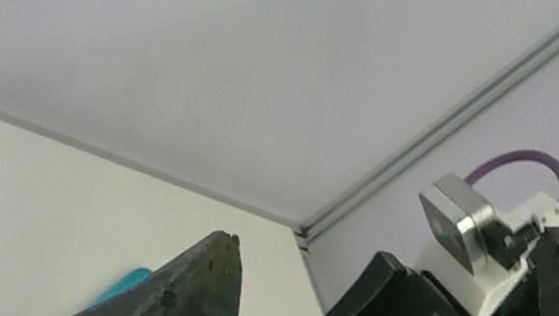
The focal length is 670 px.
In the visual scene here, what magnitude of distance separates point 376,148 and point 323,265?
0.23 metres

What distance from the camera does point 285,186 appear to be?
107.5cm

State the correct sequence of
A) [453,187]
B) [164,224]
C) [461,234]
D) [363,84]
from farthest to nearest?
[363,84] → [164,224] → [453,187] → [461,234]

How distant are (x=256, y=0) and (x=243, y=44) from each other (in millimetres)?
64

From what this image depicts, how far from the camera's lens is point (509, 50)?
0.97m

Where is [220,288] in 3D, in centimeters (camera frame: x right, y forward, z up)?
(-1.1, 13.1, -2.5)

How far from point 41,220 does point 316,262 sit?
1.759 ft

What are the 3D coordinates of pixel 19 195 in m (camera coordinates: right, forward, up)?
(-0.261, 0.744, -0.039)

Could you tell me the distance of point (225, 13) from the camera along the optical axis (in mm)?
799

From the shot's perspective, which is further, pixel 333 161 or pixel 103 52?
pixel 333 161

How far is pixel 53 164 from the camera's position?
32.00 inches

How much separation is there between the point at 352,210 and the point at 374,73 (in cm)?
29.2

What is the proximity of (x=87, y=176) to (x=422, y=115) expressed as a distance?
495 mm

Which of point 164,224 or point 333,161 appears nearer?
point 164,224

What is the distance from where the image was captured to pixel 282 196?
3.592 ft

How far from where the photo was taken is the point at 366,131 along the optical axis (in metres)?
1.03

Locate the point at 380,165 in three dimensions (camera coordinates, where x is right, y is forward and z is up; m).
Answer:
(0.170, 1.104, -0.013)

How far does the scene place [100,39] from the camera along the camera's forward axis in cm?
78.5

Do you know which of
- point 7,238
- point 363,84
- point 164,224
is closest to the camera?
point 7,238

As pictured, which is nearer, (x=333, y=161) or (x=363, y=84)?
(x=363, y=84)

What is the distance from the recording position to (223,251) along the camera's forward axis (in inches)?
5.30

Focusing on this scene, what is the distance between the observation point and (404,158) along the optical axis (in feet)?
3.56

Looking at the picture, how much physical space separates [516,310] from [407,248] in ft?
2.20
